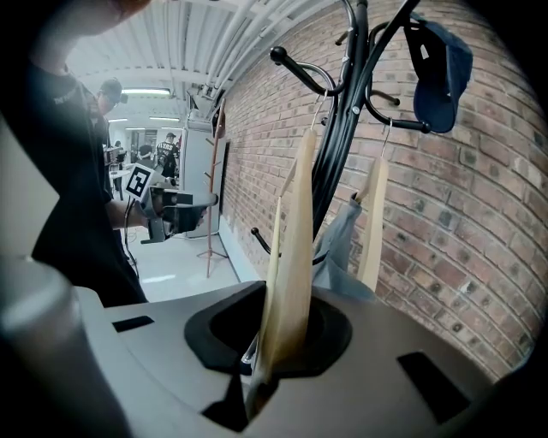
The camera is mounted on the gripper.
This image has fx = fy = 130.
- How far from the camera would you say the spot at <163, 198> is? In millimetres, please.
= 203
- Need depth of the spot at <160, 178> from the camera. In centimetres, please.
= 20.9
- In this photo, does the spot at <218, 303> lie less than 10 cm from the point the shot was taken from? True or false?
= True.
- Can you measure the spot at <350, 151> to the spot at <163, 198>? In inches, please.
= 22.3
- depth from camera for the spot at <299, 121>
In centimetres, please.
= 57.9
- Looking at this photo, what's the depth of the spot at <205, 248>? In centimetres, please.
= 177.6
